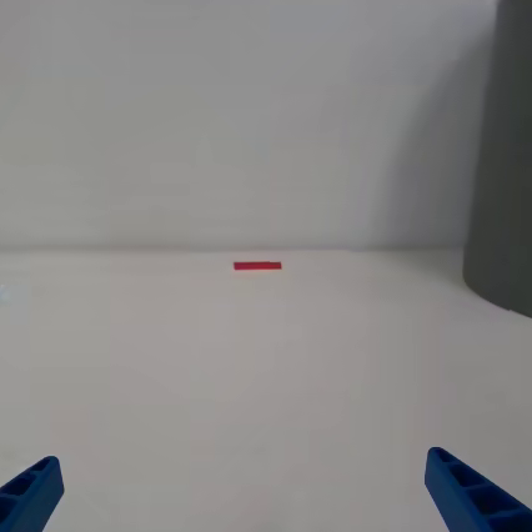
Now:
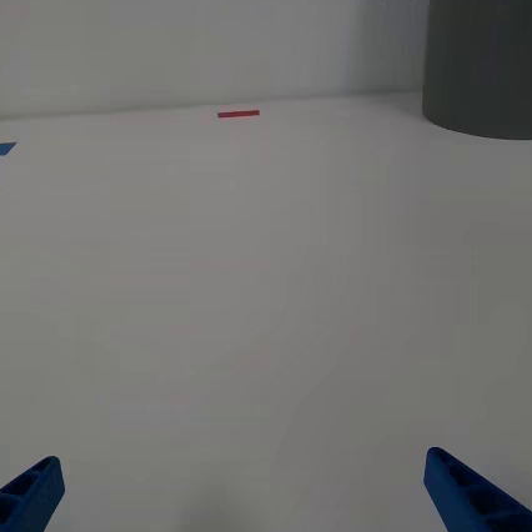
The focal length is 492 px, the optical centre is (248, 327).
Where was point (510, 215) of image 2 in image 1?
out of view
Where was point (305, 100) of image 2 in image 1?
[330, 252]
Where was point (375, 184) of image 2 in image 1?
[433, 385]
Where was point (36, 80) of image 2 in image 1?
[34, 213]
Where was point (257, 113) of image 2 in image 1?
[279, 266]
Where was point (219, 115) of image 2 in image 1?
[234, 265]
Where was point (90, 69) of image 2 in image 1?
[95, 206]
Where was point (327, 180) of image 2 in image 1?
[373, 375]
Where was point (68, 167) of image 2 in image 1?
[55, 327]
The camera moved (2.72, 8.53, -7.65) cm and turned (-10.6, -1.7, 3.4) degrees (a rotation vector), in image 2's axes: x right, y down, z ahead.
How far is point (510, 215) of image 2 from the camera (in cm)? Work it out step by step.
In image 1: out of view, so can't triangulate
Depth by eye ~ 33.6 cm
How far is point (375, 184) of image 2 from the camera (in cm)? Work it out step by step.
In image 1: (433, 385)
Lens distortion: small
Corrected for the turn = (433, 385) rotated by (10.6, 1.7, -3.4) degrees = (450, 282)
Disparity in y = 282 - 184 = 98 px
Pixels from centre = 282 - 327 = -45 px
Depth = (focal length * move down - pixels from centre * move ahead) / disparity = (492 * 8.53 - (-45) * (-7.65)) / 98 = (4196.76 - 344.25) / 98 = 3852.51 / 98 = 39.3 cm
